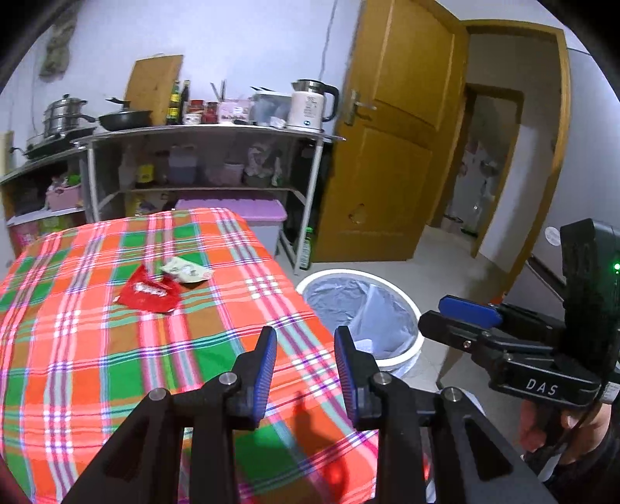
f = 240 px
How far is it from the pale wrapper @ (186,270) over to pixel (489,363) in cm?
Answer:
37.3 centimetres.
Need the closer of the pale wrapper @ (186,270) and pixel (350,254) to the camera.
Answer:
The pale wrapper @ (186,270).
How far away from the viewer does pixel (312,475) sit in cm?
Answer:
14.1 centimetres.
